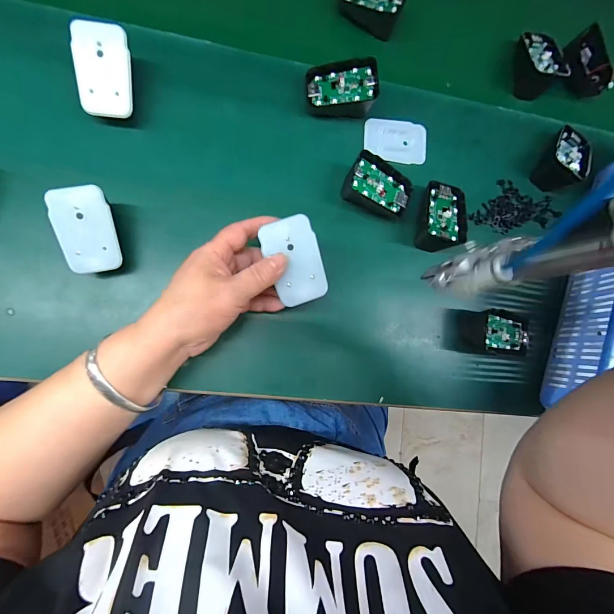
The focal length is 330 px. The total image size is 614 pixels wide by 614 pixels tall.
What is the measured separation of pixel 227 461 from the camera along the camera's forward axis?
0.227 metres

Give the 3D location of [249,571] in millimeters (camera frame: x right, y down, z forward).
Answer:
(-30, 137, 172)

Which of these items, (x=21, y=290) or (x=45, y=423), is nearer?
(x=45, y=423)

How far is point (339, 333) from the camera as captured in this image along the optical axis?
0.350 metres

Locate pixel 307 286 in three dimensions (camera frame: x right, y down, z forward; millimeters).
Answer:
(1, -17, 280)

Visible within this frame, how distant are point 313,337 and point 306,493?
15.5 centimetres

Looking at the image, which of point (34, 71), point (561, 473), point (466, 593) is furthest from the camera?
point (34, 71)

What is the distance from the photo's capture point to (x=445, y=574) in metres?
0.190

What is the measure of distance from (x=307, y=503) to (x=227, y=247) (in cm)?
19.1

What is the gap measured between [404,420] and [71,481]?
1.021 m

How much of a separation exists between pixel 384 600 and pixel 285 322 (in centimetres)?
23.1

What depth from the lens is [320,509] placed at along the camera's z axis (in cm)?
22.1

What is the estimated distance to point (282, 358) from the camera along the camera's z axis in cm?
34.7

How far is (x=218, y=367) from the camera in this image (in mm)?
327

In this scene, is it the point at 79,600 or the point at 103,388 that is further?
the point at 103,388

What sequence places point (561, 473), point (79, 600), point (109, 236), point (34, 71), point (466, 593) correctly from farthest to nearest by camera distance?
point (34, 71)
point (109, 236)
point (561, 473)
point (466, 593)
point (79, 600)

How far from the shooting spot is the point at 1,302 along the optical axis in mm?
288

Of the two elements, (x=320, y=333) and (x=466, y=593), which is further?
(x=320, y=333)

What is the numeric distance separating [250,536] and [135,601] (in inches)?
2.34

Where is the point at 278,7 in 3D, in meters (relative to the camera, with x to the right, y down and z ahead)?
(-0.082, -0.871, 0.965)

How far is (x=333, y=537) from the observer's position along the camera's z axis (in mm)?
205

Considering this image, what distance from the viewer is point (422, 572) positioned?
191mm

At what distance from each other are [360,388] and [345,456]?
0.092 meters
